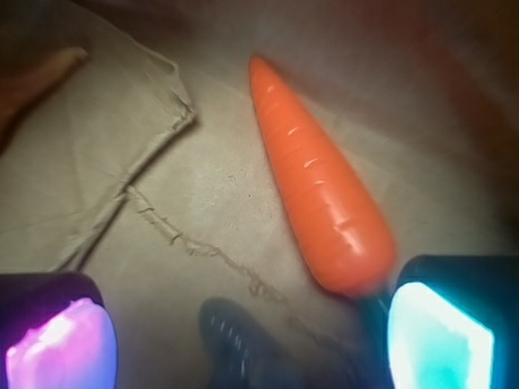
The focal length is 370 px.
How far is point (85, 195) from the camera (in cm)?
14.6
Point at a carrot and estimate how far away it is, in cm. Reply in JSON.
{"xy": [316, 183], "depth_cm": 12.4}
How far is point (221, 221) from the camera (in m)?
0.14
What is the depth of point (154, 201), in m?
0.14
